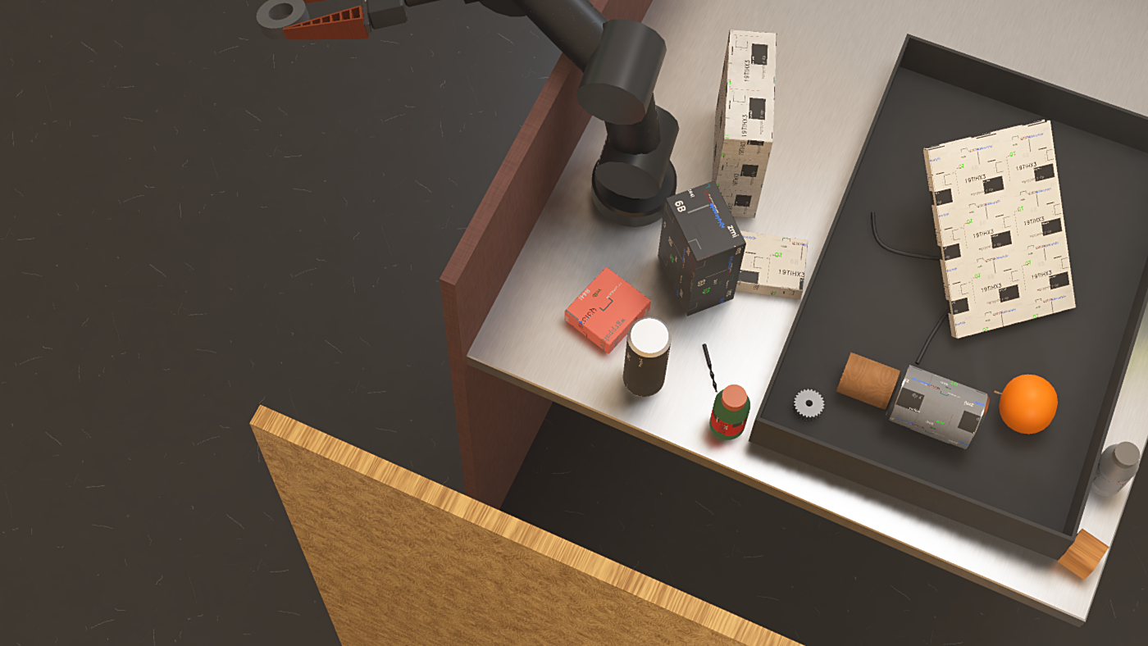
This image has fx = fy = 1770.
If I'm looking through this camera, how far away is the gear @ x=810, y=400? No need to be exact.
Approximately 2.2 m.

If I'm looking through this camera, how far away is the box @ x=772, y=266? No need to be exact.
Approximately 2.3 m.

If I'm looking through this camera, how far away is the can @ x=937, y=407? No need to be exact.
Approximately 2.2 m.

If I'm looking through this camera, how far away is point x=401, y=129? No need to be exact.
Approximately 3.3 m.

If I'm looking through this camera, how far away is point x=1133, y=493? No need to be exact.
Approximately 3.0 m.

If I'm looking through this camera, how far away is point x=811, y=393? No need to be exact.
Approximately 2.2 m.

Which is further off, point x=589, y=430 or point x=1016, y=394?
Point x=589, y=430.

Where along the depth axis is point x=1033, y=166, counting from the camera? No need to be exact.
Approximately 2.2 m.

